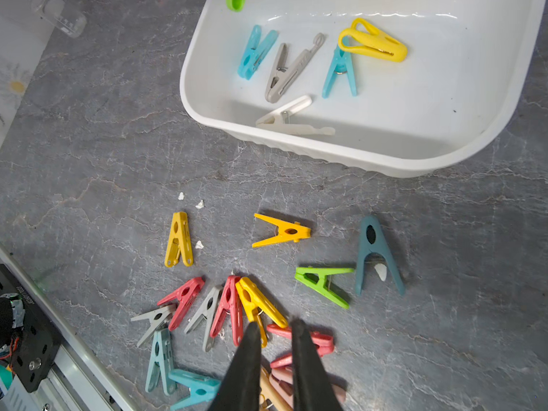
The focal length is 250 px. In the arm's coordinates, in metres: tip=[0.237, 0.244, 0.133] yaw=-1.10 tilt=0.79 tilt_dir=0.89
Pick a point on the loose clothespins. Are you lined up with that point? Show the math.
Loose clothespins: pixel (230, 310)
Going straight down, the gripper lands at: (326, 299)
Gap right in the image ≈ -0.086 m
Gap up in the image ≈ -0.013 m
Image right, in the arm's axes = (cos(yaw), sin(yaw)) = (cos(-1.10), sin(-1.10)) = (0.454, -0.891)
Image up, in the arm's axes = (-sin(yaw), cos(yaw)) = (0.891, 0.454)
Move = gap right × image right + gap up × image up = -0.086 × (0.454, -0.891) + (-0.013) × (0.891, 0.454) = (-0.051, 0.071) m
New position = tip + move = (0.237, 0.244) + (-0.051, 0.071) = (0.186, 0.315) m
Length of the move = √((-0.051)² + 0.071²) = 0.087 m
Lined up (within 0.02 m)? 0.087 ≥ 0.02, so no
